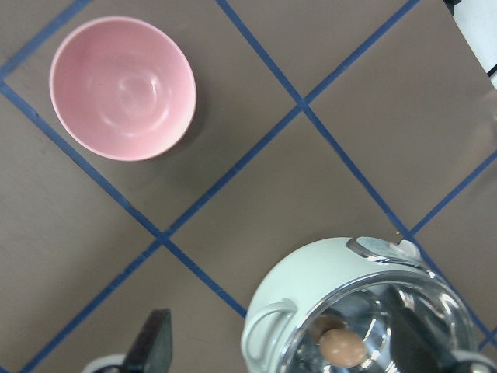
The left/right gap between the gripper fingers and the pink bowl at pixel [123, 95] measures fifteen centimetres to the left.
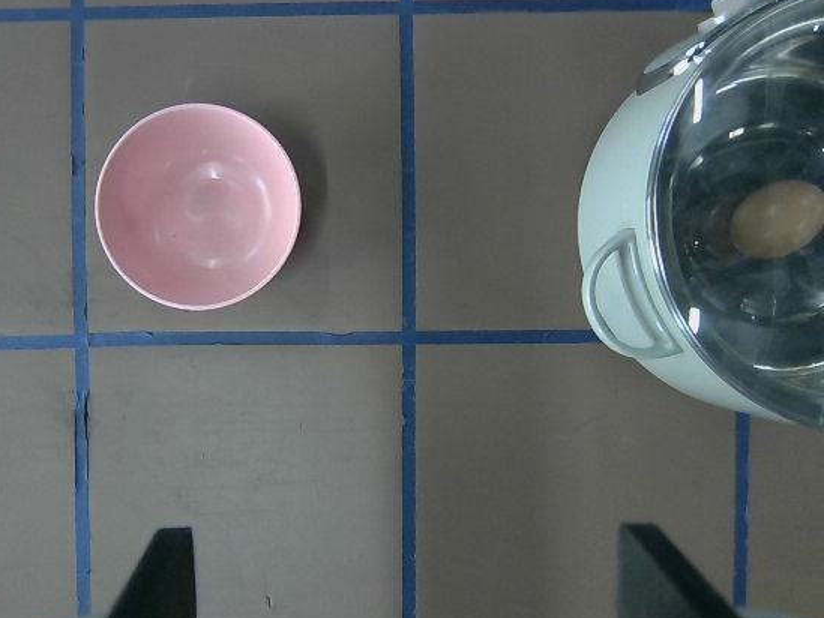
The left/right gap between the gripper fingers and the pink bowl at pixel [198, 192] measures twelve centimetres to the left.
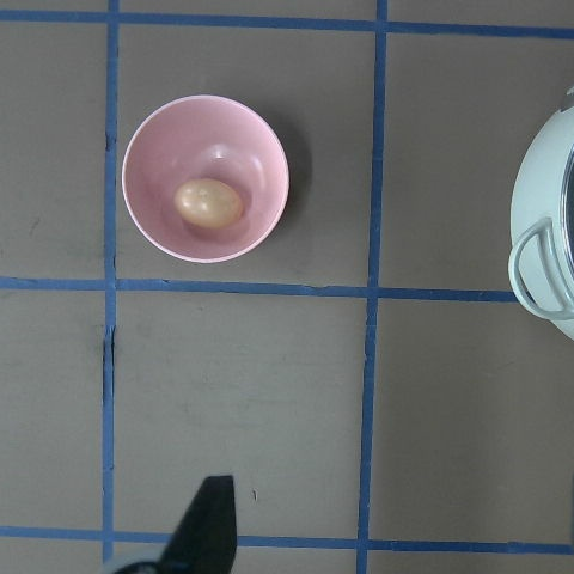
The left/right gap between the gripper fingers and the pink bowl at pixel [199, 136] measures fifteen centimetres to the left.
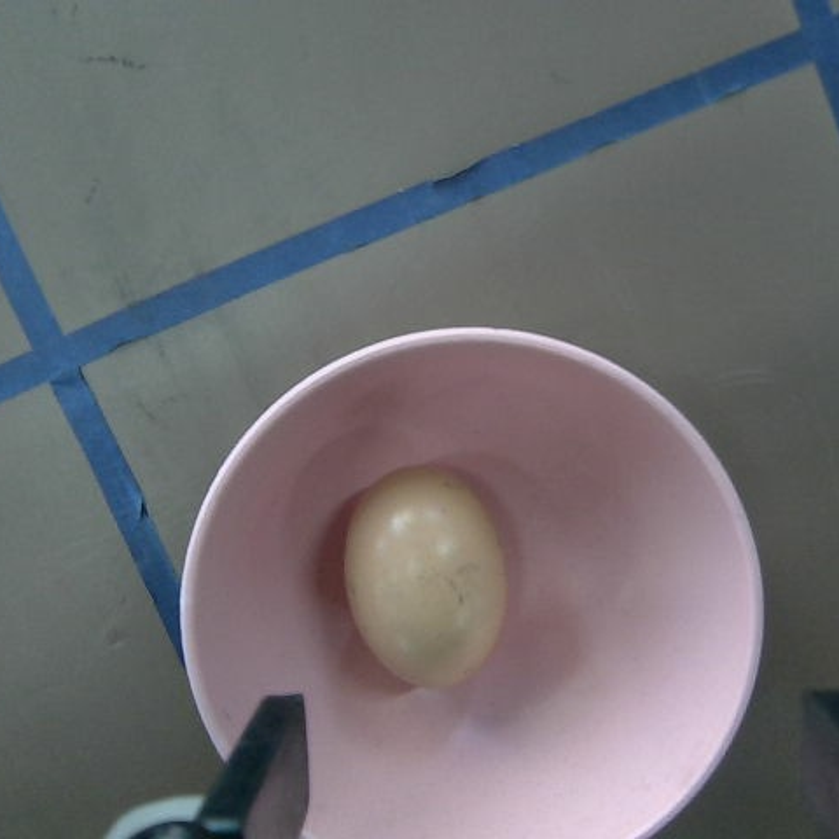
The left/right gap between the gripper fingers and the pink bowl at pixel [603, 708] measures two centimetres to the right.
